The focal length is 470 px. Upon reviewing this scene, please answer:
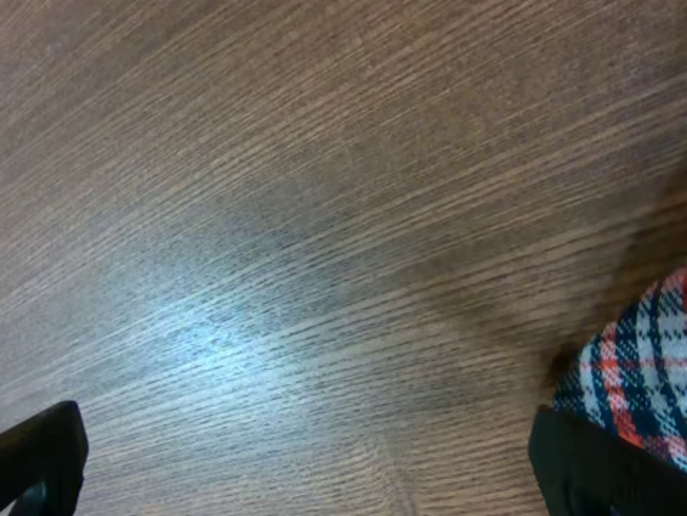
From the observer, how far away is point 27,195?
0.224m

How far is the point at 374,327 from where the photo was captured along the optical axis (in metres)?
0.156

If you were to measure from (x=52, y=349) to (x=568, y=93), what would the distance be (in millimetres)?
242

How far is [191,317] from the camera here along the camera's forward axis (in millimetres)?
186

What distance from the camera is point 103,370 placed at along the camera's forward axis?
0.207 metres

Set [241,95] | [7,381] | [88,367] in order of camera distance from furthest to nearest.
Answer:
[7,381] > [88,367] > [241,95]

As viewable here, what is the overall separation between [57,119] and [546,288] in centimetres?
22.3

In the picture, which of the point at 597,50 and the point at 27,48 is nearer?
the point at 597,50

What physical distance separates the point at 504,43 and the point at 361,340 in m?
0.102

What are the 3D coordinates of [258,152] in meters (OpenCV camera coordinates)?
(-0.032, -0.039, 0.172)

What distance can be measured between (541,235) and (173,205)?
0.138 meters

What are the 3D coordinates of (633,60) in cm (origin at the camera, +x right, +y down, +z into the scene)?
(7.7, -5.3, 12.7)

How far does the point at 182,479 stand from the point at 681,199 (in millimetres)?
200

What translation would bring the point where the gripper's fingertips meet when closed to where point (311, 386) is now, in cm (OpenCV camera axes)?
(-0.6, 1.1, 7.1)

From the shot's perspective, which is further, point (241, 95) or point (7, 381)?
point (7, 381)

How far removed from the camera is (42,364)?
22.4 centimetres

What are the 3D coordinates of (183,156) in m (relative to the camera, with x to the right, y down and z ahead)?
(-0.065, -0.041, 0.185)

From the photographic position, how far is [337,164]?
0.160 metres

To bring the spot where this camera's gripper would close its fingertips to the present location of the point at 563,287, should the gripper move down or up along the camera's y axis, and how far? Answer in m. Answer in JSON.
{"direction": "up", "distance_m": 0.026}

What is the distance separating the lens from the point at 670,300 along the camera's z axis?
0.109m

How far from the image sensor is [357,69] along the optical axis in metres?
0.156

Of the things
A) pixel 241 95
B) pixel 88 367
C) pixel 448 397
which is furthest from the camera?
pixel 88 367

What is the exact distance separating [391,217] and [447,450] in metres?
0.076

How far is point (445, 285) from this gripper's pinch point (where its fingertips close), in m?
0.069

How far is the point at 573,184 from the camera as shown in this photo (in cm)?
13.3

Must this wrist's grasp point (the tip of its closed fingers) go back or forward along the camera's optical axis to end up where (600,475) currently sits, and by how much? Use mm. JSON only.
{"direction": "back", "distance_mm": 18}

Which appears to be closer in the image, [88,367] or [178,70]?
[178,70]
